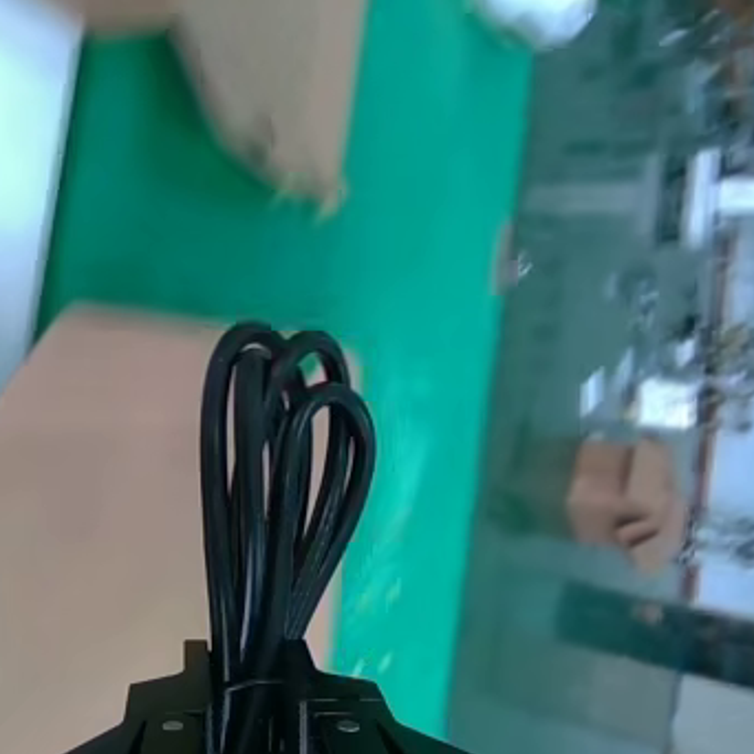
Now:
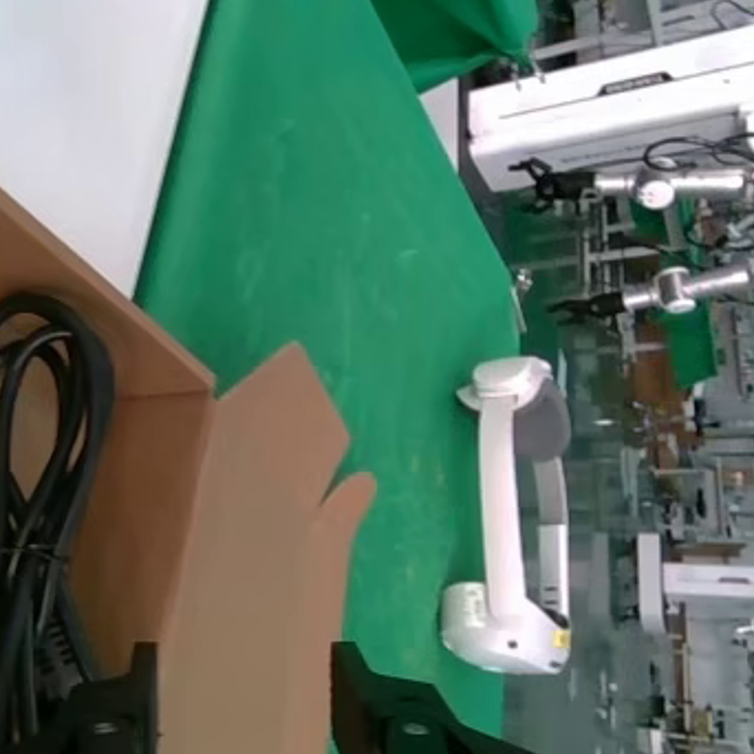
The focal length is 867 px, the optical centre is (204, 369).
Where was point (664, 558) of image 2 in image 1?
[720, 178]
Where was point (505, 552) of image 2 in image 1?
out of view
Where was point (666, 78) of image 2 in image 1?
out of view
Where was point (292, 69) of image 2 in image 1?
out of view
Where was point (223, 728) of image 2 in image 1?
out of view
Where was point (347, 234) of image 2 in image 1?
out of view
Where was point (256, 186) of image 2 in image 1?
out of view
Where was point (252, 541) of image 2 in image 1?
out of view
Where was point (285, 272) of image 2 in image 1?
out of view
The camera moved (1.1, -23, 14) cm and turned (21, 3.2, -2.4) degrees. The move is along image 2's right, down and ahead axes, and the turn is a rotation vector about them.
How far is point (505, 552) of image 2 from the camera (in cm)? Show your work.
Same point in image 1: out of view, so can't triangulate
Estimated depth ~ 68.6 cm
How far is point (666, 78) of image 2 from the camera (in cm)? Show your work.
Same point in image 1: out of view, so can't triangulate
Estimated depth ~ 297.0 cm
